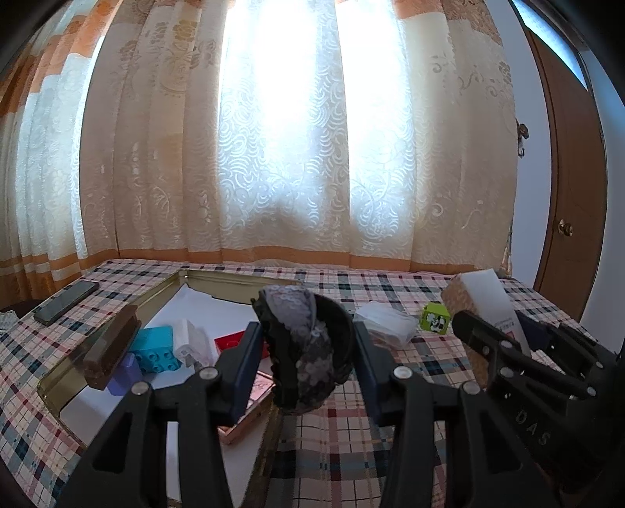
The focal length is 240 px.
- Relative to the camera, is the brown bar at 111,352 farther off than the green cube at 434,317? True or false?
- False
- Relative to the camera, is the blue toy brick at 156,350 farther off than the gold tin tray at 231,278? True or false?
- False
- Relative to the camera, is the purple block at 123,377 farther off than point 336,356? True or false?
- True
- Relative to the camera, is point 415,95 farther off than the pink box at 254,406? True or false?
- True
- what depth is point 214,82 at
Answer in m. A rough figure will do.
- The camera is 0.35 metres from point 214,82.
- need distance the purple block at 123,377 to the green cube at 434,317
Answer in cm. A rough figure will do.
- About 37 centimetres.
